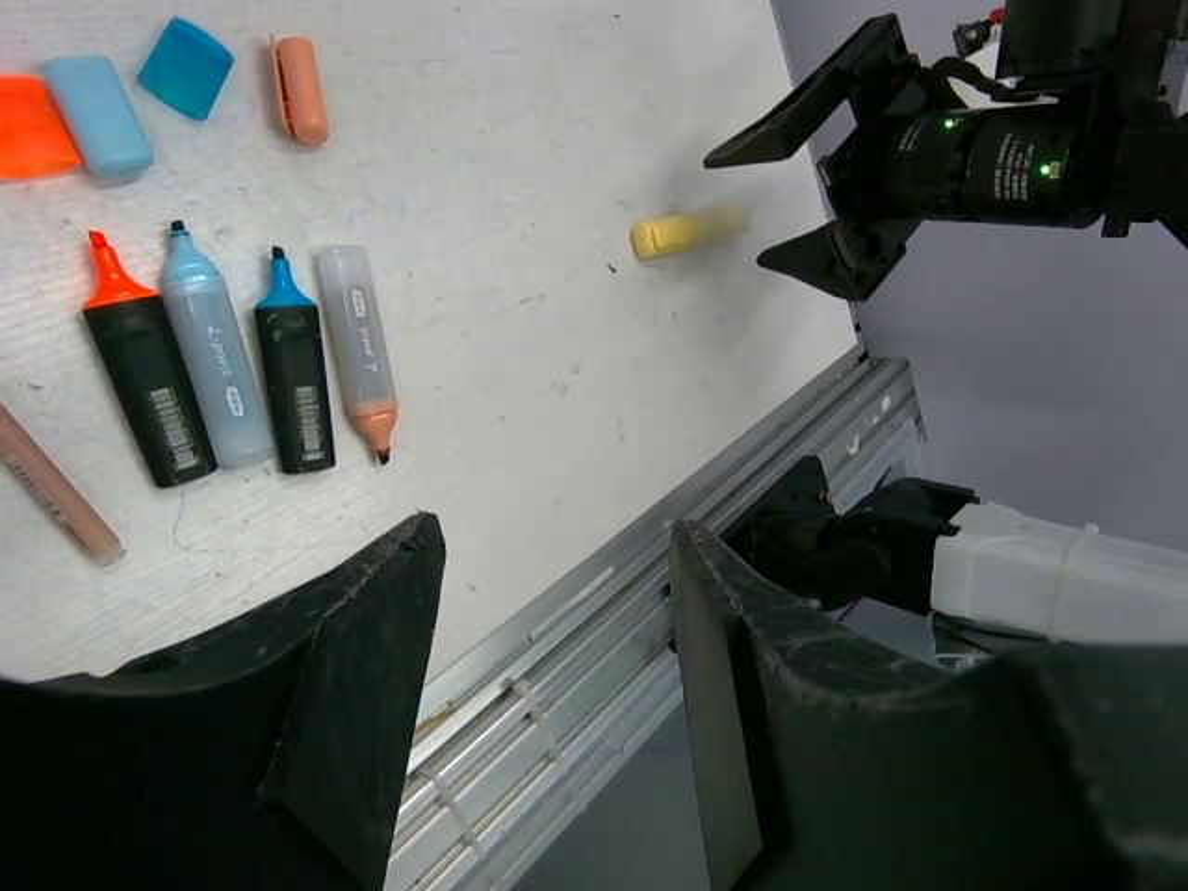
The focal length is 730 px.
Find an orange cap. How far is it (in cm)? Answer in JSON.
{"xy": [34, 138], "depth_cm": 25.8}
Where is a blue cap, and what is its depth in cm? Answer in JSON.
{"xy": [188, 65], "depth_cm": 29.3}
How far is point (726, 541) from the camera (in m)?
0.527
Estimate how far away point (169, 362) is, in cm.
28.4
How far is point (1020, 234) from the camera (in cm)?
60.0
